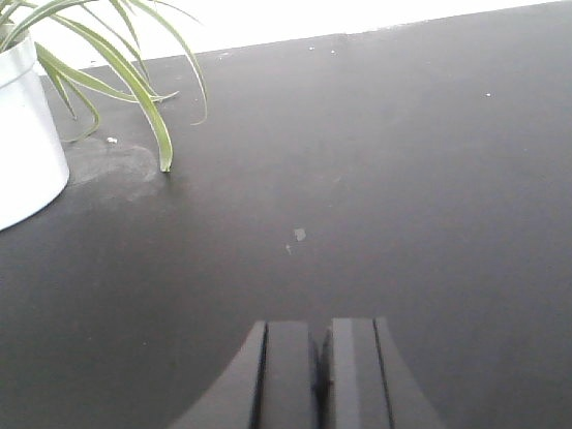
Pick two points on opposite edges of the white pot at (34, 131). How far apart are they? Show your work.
True size ~ 13.5 cm
Edges: (34, 48), (34, 212)
Size in the image = 212 - 48 = 164 px
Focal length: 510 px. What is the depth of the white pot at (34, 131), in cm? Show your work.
Distance from the camera = focal length * true size / size in the image = 510 * 13.5 / 164 = 42.0 cm
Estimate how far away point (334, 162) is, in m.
0.45
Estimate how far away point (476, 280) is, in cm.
30.9
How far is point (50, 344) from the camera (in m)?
0.31
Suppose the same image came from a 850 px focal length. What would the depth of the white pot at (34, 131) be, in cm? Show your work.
Distance from the camera = focal length * true size / size in the image = 850 * 13.5 / 164 = 70.0 cm
